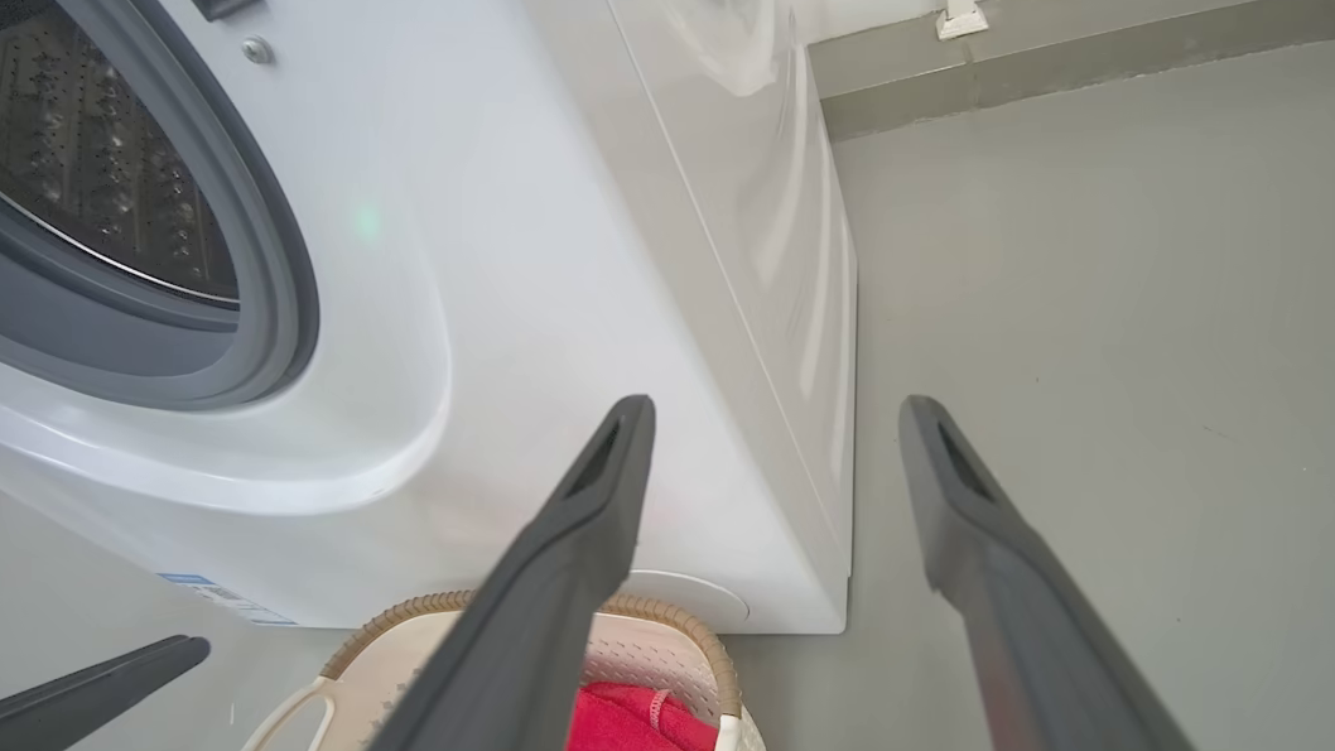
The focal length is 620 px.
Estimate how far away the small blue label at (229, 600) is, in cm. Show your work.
Physical span ≈ 11.9 cm
Opposite edges: (173, 573), (283, 627)
Span in the image = √((283 - 173)² + (627 - 573)²) = 123 px
Depth = focal length · physical span / span in the image = 620 · 11.9 / 123 = 60.0 cm
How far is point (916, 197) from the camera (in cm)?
87.7
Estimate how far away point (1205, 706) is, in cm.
37.9
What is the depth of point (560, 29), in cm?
17.7
